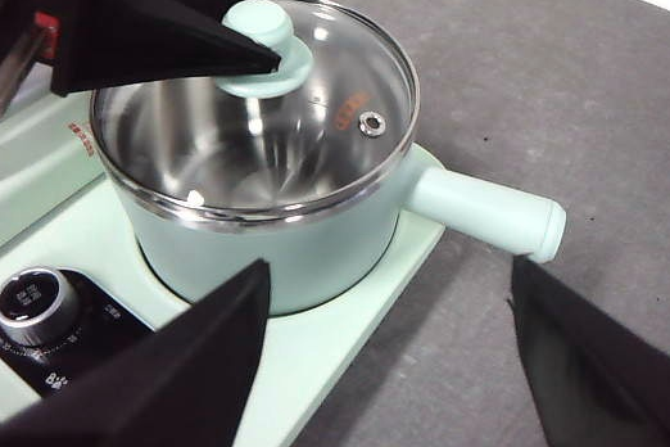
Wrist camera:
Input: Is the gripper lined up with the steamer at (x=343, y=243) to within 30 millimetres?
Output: no
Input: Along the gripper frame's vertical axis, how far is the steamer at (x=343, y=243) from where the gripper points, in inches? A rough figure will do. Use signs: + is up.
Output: -3
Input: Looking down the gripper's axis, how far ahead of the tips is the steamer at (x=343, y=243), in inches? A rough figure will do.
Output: 5
